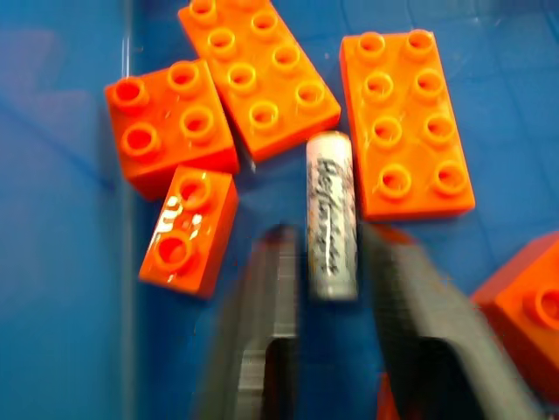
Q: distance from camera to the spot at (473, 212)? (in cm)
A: 10.5cm
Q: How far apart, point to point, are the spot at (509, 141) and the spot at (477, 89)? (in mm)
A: 22mm
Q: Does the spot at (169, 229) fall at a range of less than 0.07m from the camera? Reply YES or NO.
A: NO
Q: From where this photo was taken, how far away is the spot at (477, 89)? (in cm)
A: 12.1cm
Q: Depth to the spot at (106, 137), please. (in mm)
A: 111mm
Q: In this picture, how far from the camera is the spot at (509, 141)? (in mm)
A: 114mm
